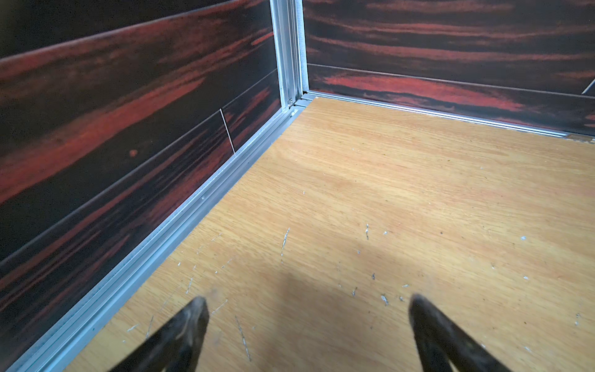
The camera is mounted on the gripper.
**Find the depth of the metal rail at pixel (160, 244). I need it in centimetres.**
25.3 cm

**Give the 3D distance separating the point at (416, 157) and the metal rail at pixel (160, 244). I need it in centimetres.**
35.4 cm

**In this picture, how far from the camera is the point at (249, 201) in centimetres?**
26.8 cm

